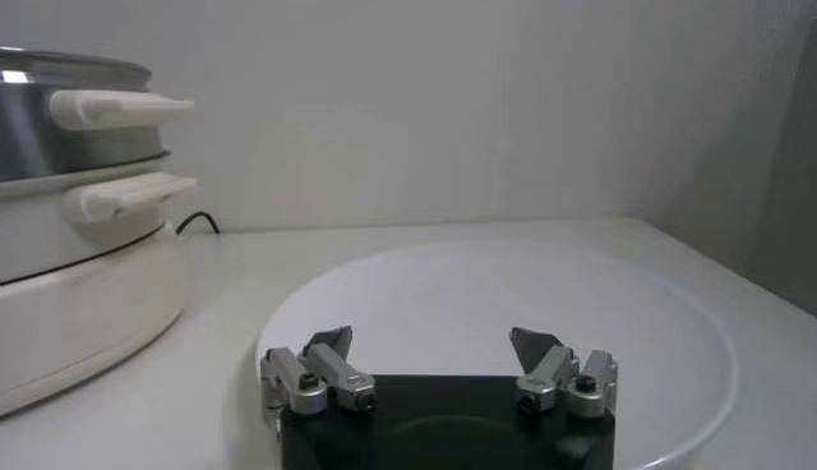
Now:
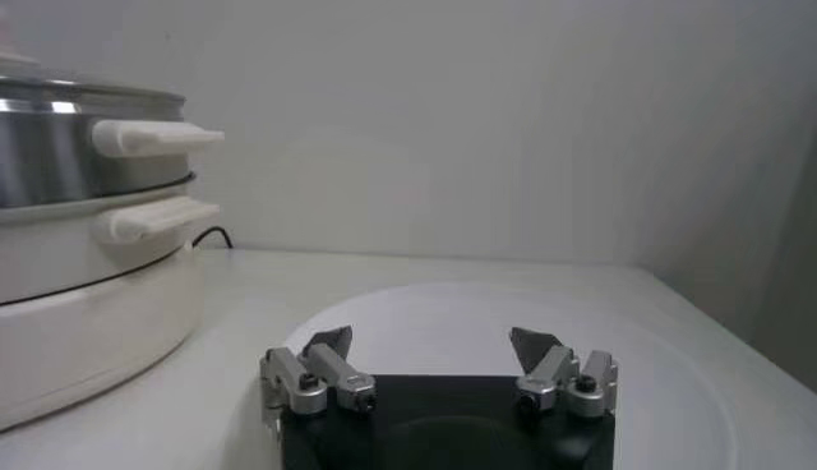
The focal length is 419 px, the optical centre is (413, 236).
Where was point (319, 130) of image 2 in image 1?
[296, 104]
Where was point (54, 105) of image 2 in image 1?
[4, 74]
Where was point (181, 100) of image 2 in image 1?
[144, 71]
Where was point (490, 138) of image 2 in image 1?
[472, 98]
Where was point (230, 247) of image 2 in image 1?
[217, 232]
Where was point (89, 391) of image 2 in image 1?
[80, 376]
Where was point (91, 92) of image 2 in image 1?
[44, 60]
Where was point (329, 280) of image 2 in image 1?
[320, 254]
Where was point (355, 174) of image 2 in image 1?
[337, 146]
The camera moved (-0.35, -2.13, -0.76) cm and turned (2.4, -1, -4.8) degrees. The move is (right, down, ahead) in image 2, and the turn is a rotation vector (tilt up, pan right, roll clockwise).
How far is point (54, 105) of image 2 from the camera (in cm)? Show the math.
In image 1: (4, 74)
Lens distortion: small
Without the rotation = (4, 74) rotated by (-2.4, 1, 4.8) degrees = (38, 64)
Shift in y = 64 - 105 = -41 px
Pixels from centre = 64 - 236 = -172 px
Depth = (focal length · move down - pixels from centre · move ahead) / shift = (419 · (-2.13) - (-172) · (-0.76)) / (-41) = (-892.47 - 130.72) / (-41) = -1023.19 / (-41) = 25.0 cm
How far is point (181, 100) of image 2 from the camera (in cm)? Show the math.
In image 1: (144, 71)
Lens distortion: small
Without the rotation = (144, 71) rotated by (-2.4, 1, 4.8) degrees = (172, 72)
Shift in y = 72 - 100 = -28 px
Pixels from centre = 72 - 236 = -164 px
Depth = (focal length · move down - pixels from centre · move ahead) / shift = (419 · (-2.13) - (-164) · (-0.76)) / (-28) = (-892.47 - 124.64) / (-28) = -1017.11 / (-28) = 36.3 cm
